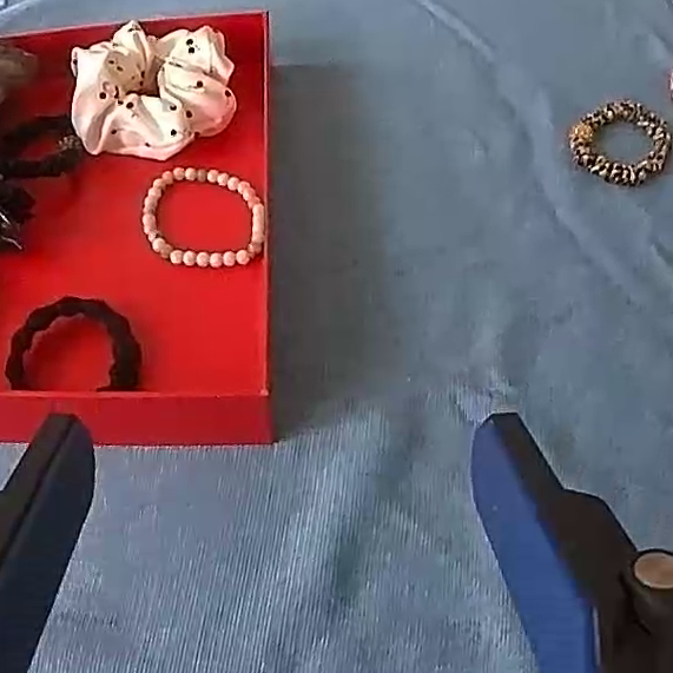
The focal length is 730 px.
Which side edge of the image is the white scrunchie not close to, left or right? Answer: Right.
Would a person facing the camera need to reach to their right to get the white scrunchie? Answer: Yes.
